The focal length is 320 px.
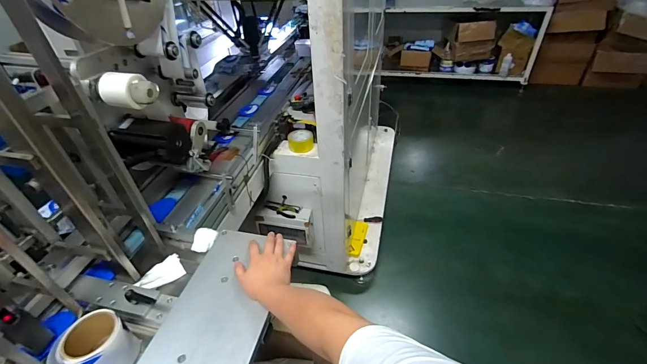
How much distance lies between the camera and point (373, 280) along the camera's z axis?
63.85 inches

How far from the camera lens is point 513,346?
53.97 inches

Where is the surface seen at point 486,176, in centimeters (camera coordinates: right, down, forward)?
(106.2, -3.5, 206.1)

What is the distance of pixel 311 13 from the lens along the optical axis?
0.87 meters

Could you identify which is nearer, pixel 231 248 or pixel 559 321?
pixel 231 248

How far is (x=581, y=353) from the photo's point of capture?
122.3 centimetres

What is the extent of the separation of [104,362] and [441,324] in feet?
4.51

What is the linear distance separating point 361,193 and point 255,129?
101.9 centimetres

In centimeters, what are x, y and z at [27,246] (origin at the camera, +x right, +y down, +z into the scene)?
(-56.5, 12.4, 60.6)

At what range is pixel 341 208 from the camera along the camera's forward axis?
1.31m

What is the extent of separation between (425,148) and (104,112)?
86.20 inches

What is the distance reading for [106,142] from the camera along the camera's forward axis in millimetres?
576

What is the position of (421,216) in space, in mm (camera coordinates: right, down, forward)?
(591, 207, 1918)

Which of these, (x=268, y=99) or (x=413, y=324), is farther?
(x=413, y=324)

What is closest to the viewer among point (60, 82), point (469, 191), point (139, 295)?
point (60, 82)

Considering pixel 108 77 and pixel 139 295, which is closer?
pixel 139 295

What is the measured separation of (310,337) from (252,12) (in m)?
1.59

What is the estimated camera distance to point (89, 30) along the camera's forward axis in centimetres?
59.7

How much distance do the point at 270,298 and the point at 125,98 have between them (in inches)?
20.54

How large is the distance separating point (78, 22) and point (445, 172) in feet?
6.67

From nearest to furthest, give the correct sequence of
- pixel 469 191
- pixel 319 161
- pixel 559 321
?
1. pixel 319 161
2. pixel 559 321
3. pixel 469 191

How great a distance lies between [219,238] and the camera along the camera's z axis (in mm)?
707

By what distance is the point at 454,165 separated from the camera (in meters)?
2.14
